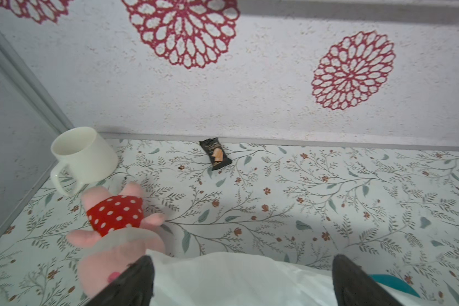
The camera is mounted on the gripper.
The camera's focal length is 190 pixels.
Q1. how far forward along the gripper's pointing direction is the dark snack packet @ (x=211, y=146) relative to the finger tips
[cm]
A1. It's 36.1 cm.

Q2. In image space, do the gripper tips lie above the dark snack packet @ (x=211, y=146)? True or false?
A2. False.

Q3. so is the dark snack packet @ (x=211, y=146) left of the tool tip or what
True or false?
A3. true

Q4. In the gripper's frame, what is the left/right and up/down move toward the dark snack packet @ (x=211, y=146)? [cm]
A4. Move the gripper 9.0 cm left and 9.1 cm down.

